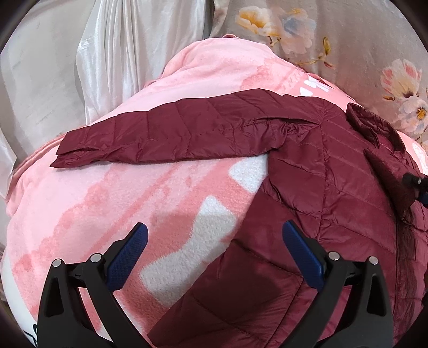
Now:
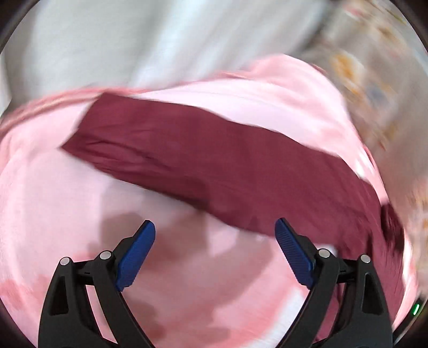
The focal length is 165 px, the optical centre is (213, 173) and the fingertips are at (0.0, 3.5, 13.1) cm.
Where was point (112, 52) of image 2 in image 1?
[65, 108]
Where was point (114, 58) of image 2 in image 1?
[67, 112]
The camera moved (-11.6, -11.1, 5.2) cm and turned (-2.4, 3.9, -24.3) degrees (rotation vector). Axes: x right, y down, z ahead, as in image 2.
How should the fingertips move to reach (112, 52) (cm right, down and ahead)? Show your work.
Match in image 1: (65, 108)
Lens distortion: too large to triangulate
Depth by eye ≈ 14.5 cm
Right of the camera ≈ -13.8 cm
Down from the camera ≈ -16.5 cm
From the fingertips = (right, down, depth) - fingertips = (-13.8, -16.5, 14.5) - (0.0, 3.5, 13.1) = (-13.8, -20.0, 1.4) cm
Is that point where the fingertips would close? no
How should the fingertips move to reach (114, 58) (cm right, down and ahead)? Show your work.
Match in image 1: (67, 112)
Lens distortion: too large to triangulate
Depth by eye ≈ 15.7 cm
Right of the camera ≈ -14.0 cm
Down from the camera ≈ -16.2 cm
From the fingertips = (right, down, depth) - fingertips = (-14.0, -16.2, 15.7) - (0.0, 3.5, 13.1) = (-14.0, -19.7, 2.6) cm
Is that point where the fingertips would close? no
